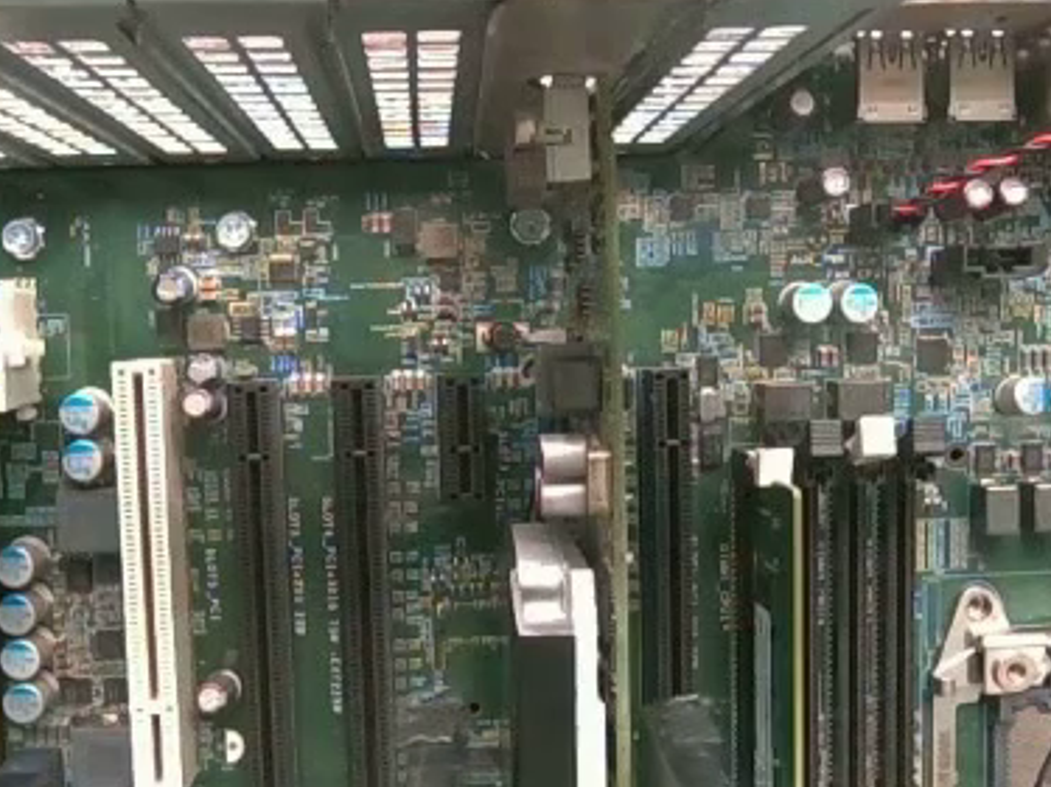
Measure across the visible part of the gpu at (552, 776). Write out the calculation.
Actual size ≈ 1.3 cm
Edges: (512, 777), (605, 776)
Size in the image = √((605 − 512)² + (777 − 776)²) = 93 px
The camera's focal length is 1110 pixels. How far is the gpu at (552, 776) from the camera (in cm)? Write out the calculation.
Depth = focal length × actual size ÷ size in the image = 1110 × 1.3 ÷ 93 = 15.5 cm
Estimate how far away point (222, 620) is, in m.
0.224
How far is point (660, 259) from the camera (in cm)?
22.4
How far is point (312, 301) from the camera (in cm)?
22.1
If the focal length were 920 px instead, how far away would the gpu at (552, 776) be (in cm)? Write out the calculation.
Depth = focal length × actual size ÷ size in the image = 920 × 1.3 ÷ 93 = 12.9 cm
